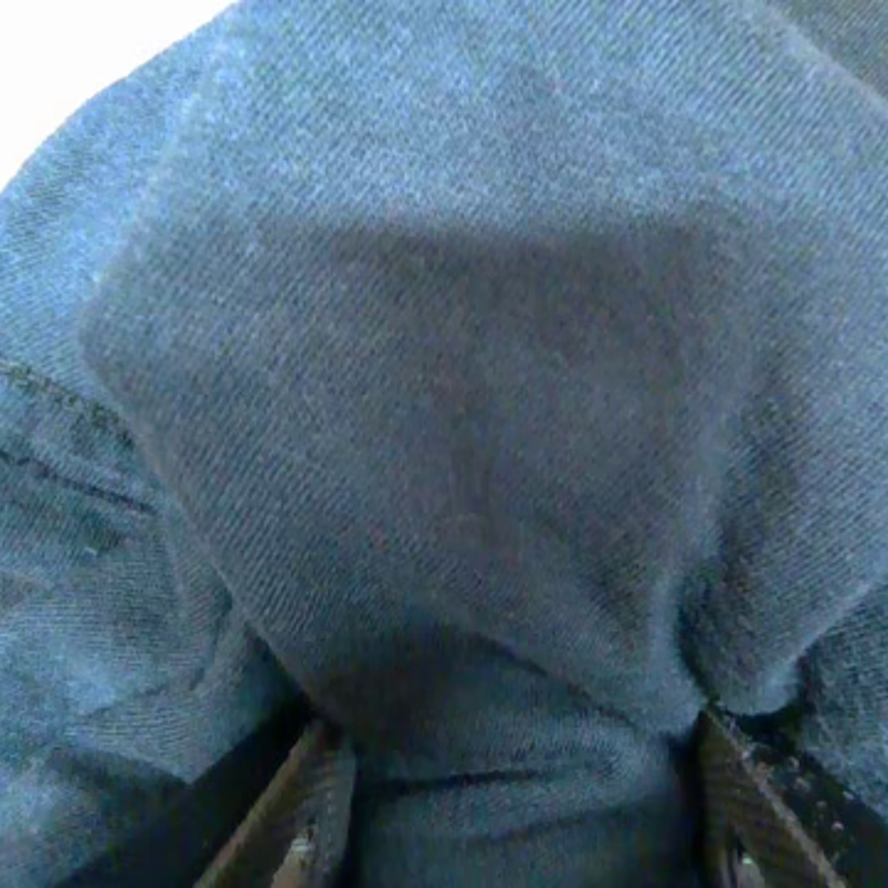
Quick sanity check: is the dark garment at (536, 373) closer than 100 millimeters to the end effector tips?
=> yep
